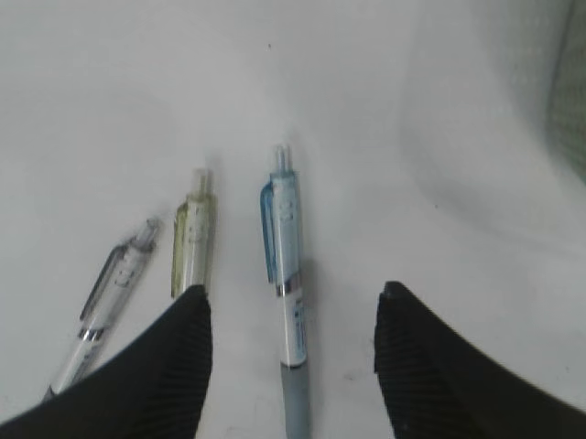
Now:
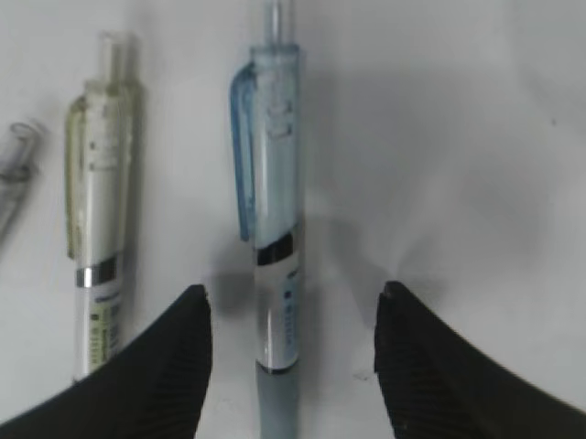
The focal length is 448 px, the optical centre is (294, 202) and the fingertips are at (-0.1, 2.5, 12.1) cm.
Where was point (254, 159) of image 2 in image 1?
[274, 233]
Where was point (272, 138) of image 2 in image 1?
[283, 221]
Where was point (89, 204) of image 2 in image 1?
[186, 261]
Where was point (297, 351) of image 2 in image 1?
[305, 354]
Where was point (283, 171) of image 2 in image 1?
[290, 239]
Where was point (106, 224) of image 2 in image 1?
[194, 273]
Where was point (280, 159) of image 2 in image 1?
[288, 233]
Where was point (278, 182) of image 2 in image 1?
[288, 245]
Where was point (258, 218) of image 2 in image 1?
[277, 267]
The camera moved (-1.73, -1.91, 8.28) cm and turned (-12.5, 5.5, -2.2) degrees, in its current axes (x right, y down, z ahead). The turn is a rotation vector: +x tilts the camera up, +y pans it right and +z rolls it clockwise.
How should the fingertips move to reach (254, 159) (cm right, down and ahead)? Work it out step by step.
Match in image 1: (274, 233)
Lens distortion: small
With the camera's turn undone = (274, 233) rotated by (12.5, -5.5, 2.2) degrees = (231, 133)
Shift in y = 133 - 159 = -26 px
Pixels from centre = 133 - 202 = -69 px
Depth = (focal length * move down - pixels from centre * move ahead) / shift = (448 * (-1.91) - (-69) * 8.28) / (-26) = (-855.68 - (-571.32)) / (-26) = -284.36 / (-26) = 10.9 cm
Right of the camera = (x - centre x) * depth / focal length = (254 - 294) * 10.9 / 448 = -1.0 cm
Down from the camera = (y - centre y) * depth / focal length = (159 - 202) * 10.9 / 448 = -1.0 cm
Offset = (right, down, depth) - fingertips = (-1.0, -1.0, 10.9) - (-0.1, 2.5, 12.1) = (-0.9, -3.5, -1.2) cm
Would the fingertips close on that exact spot? no
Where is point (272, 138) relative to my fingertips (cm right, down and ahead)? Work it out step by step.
Match in image 1: (283, 221)
Lens distortion: small
With the camera's turn undone = (283, 221) rotated by (12.5, -5.5, 2.2) degrees = (240, 121)
Shift in x = 240 - 272 = -32 px
Pixels from centre = 240 - 294 = -54 px
Depth = (focal length * move right - pixels from centre * move ahead) / shift = (448 * (-1.73) - (-54) * 8.28) / (-32) = (-775.04 - (-447.12)) / (-32) = -327.92 / (-32) = 10.2 cm
Right of the camera = (x - centre x) * depth / focal length = (272 - 294) * 10.2 / 448 = -0.5 cm
Down from the camera = (y - centre y) * depth / focal length = (138 - 202) * 10.2 / 448 = -1.5 cm
Offset = (right, down, depth) - fingertips = (-0.5, -1.5, 10.2) - (-0.1, 2.5, 12.1) = (-0.4, -4.0, -1.9) cm
Would the fingertips close on that exact spot? no
